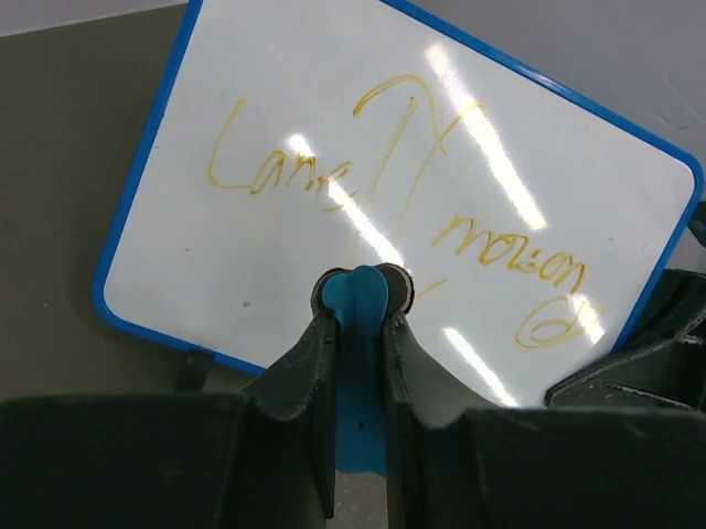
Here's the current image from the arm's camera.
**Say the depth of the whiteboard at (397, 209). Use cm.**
Approximately 24 cm.

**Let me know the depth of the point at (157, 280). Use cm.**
Approximately 21 cm.

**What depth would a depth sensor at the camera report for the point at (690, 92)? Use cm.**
Approximately 41 cm.

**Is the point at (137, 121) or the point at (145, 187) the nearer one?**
The point at (145, 187).

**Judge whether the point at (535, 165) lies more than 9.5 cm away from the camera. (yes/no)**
Yes.

